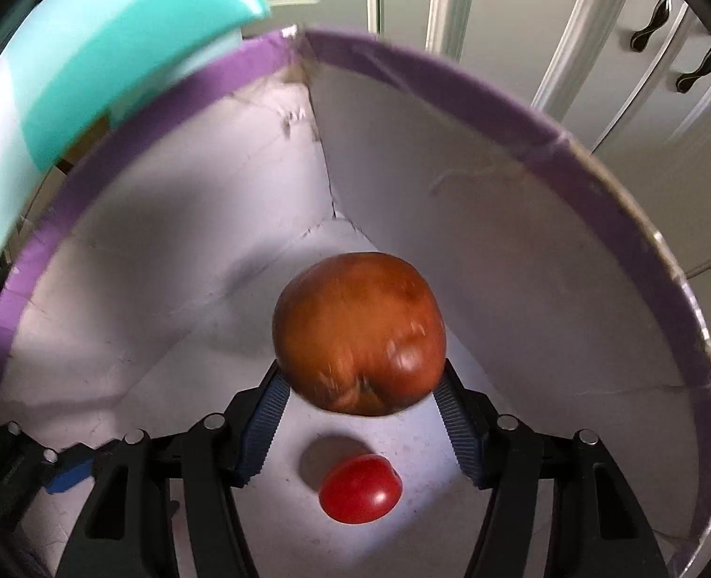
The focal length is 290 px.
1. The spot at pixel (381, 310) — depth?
The spot at pixel (381, 310) sits about 3.2 in away.
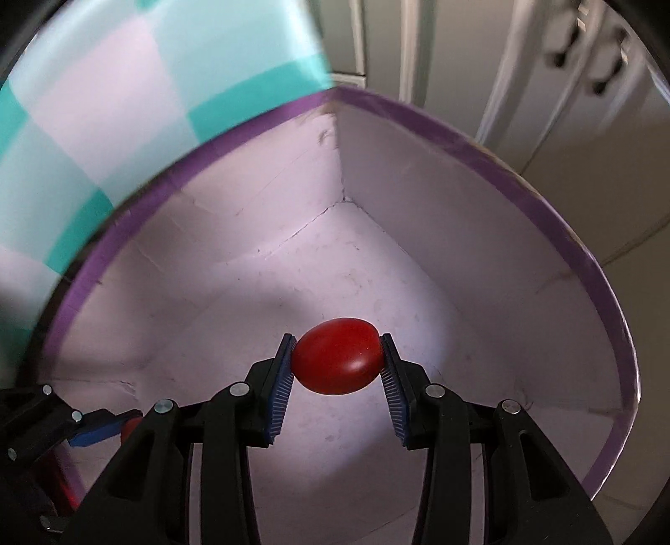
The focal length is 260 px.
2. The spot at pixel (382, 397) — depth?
The spot at pixel (382, 397) sits about 6.4 in away.
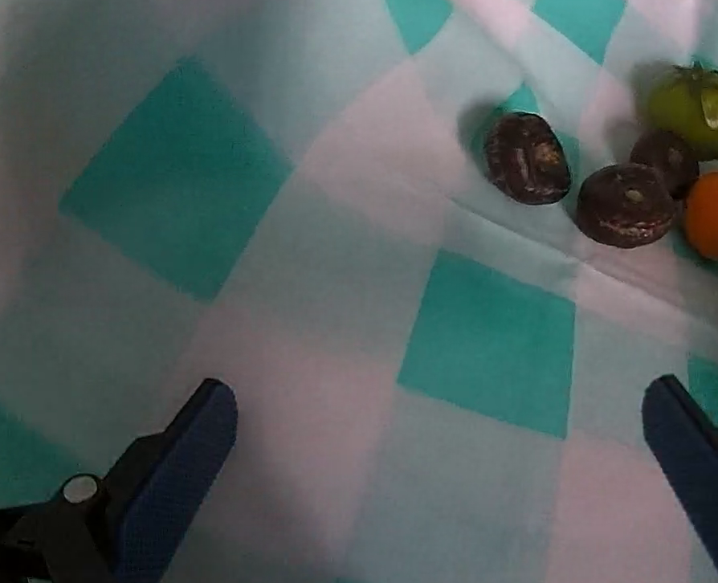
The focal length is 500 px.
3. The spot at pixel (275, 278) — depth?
The spot at pixel (275, 278) sits about 5.9 in away.
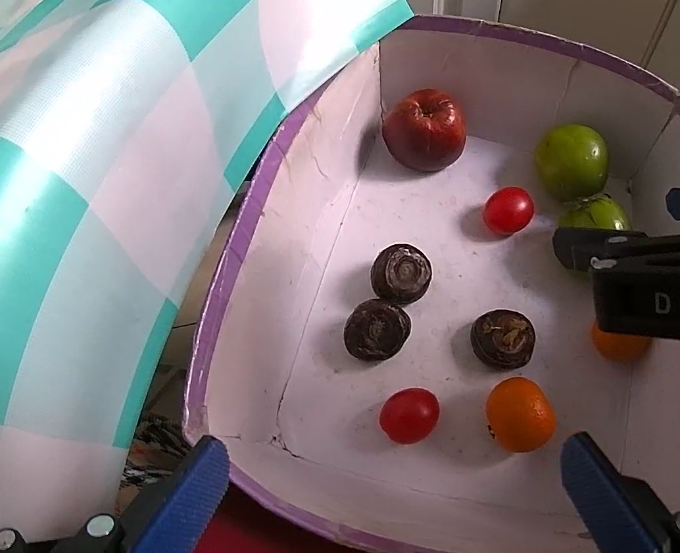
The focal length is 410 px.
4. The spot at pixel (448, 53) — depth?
The spot at pixel (448, 53) sits about 10.1 in away.
